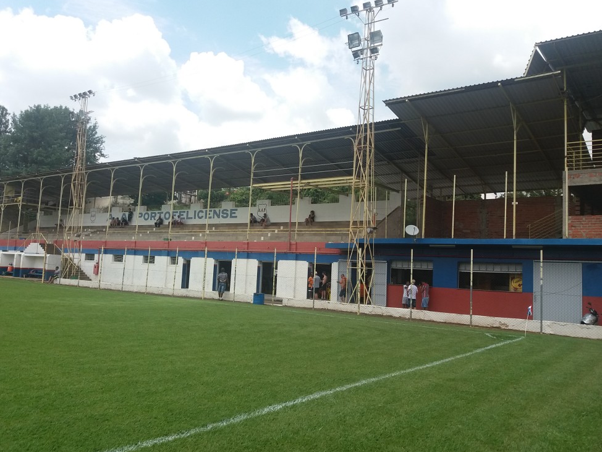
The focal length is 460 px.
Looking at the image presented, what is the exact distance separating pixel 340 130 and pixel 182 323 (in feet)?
48.8

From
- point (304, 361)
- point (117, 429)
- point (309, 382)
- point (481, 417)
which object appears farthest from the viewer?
point (304, 361)

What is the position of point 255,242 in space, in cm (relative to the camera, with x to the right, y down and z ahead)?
(-272, 100, 2747)

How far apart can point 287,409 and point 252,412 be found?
1.40 ft

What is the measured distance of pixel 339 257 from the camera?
24141mm

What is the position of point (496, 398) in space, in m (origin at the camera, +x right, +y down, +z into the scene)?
(2.62, 2.31, 6.18)

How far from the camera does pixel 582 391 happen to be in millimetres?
6894

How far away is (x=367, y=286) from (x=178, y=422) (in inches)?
756

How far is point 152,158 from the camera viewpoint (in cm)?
3210

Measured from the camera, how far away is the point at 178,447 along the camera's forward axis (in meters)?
3.93

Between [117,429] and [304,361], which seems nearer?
[117,429]

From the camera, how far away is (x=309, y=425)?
4.70 m

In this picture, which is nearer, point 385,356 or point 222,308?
point 385,356

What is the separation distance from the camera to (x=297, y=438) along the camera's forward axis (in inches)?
170

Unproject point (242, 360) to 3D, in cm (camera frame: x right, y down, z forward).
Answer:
(-100, 230, 788)

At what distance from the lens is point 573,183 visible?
18.1 metres

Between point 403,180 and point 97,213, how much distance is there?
30438mm

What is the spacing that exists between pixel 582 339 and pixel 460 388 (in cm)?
1015

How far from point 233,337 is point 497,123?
668 inches

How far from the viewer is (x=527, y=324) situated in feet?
52.1

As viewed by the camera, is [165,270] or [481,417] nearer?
[481,417]

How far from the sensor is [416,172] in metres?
30.4

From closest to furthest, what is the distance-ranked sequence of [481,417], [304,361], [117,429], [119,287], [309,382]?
1. [117,429]
2. [481,417]
3. [309,382]
4. [304,361]
5. [119,287]
